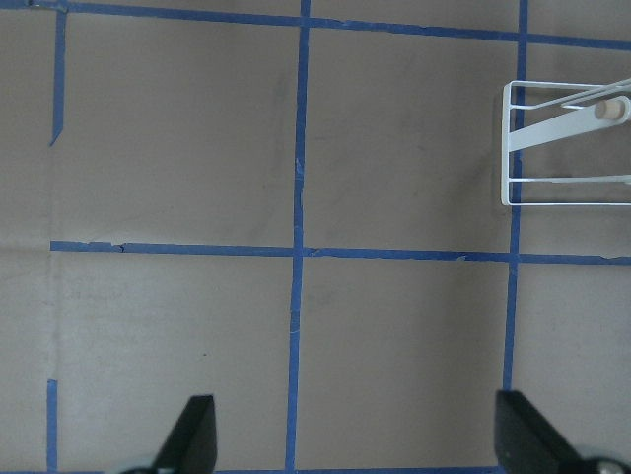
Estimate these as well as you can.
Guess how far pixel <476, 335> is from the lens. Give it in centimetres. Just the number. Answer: 50
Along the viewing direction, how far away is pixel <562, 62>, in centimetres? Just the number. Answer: 50
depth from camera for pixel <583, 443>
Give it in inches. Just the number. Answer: 20
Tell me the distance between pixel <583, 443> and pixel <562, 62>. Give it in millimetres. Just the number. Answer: 427
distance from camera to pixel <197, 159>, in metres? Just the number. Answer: 0.47
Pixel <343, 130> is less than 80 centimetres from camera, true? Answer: Yes.
